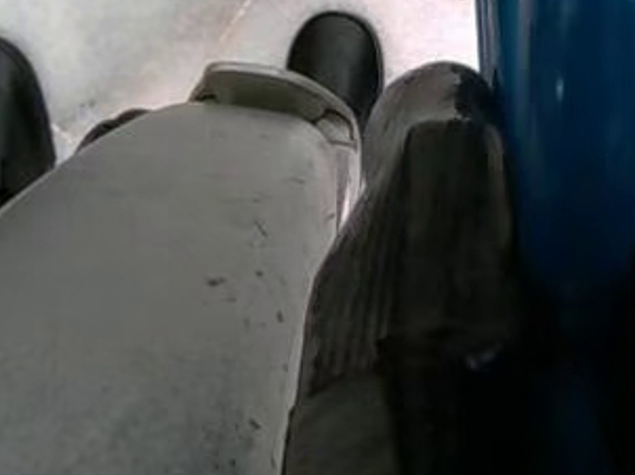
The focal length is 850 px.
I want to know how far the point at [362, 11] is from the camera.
around 592 millimetres
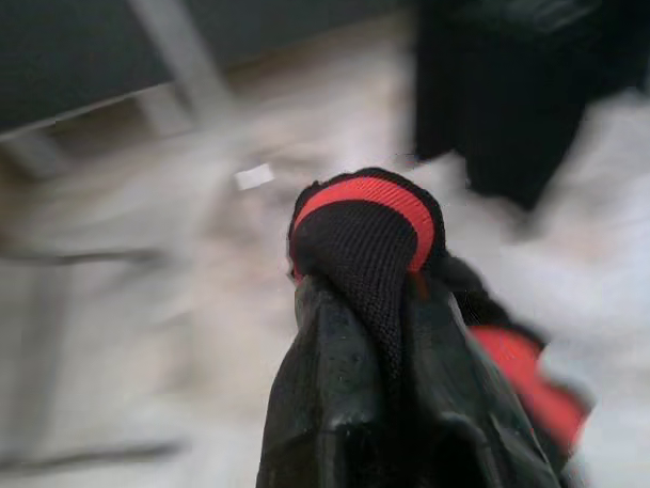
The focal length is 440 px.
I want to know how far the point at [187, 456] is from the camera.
around 792 millimetres
